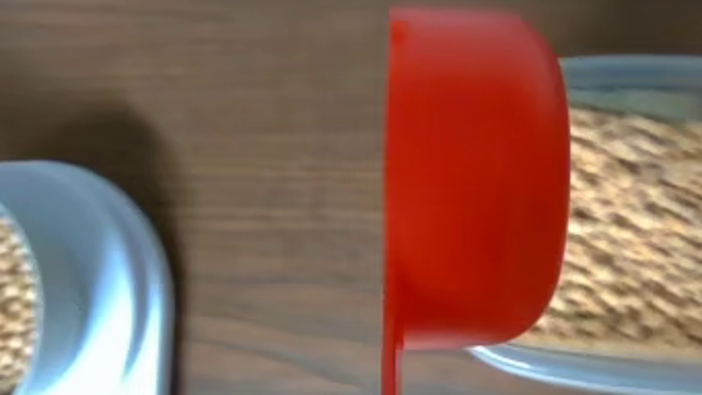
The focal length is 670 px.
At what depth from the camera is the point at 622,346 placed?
0.240m

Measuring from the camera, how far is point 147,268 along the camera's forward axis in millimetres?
327

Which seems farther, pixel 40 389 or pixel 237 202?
pixel 237 202

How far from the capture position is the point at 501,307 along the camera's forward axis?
3.81 inches

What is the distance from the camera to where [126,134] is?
14.45 inches

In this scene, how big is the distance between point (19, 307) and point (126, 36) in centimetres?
15.6

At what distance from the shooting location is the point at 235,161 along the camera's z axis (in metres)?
0.350

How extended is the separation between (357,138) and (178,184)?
0.321 ft

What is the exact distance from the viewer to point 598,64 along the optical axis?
0.243m

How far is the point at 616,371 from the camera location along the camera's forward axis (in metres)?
0.228

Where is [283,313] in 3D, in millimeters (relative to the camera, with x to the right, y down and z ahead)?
(-33, 58, 332)

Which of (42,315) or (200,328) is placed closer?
(42,315)

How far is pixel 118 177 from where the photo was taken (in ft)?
1.195

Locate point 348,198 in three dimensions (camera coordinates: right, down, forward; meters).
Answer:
(-0.001, 0.001, 0.333)

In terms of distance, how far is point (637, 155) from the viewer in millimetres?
253

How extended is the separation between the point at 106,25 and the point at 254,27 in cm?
8.6

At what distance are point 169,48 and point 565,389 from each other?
0.266m

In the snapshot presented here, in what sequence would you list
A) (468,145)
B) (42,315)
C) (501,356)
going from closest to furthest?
(468,145) < (501,356) < (42,315)

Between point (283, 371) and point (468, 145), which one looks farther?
point (283, 371)

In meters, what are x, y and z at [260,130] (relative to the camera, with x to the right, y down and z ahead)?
(-0.046, -0.034, 0.349)

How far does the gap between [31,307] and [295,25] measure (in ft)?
0.614

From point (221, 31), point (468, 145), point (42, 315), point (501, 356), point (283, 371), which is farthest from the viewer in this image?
point (221, 31)
